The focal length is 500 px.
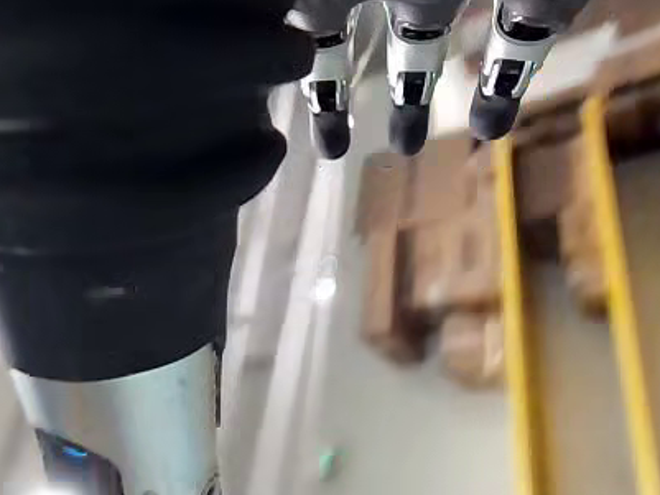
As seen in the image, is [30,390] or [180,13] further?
[30,390]

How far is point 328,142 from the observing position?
197 millimetres

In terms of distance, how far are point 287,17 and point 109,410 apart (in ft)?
0.19

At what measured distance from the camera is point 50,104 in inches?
1.83

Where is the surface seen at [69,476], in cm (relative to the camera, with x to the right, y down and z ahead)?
(-4.9, 4.3, 9.2)

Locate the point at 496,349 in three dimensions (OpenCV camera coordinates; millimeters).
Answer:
(464, 284, 1374)

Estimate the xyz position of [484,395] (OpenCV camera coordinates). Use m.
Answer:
(0.431, 0.411, 1.369)

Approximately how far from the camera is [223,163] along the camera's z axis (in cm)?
6.1

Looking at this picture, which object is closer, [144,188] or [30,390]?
[144,188]

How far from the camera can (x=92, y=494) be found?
92 millimetres

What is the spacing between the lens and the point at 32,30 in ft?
0.14

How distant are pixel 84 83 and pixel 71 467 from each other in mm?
75

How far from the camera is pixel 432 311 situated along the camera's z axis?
1.52 m

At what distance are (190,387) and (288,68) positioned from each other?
0.153 feet

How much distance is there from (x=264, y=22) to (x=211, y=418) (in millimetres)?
63

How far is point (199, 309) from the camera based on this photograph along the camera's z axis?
0.07 metres

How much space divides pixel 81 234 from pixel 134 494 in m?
0.06

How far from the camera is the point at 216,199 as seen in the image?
0.203 feet

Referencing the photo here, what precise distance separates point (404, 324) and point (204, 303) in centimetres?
153.0

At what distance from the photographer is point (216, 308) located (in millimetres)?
79
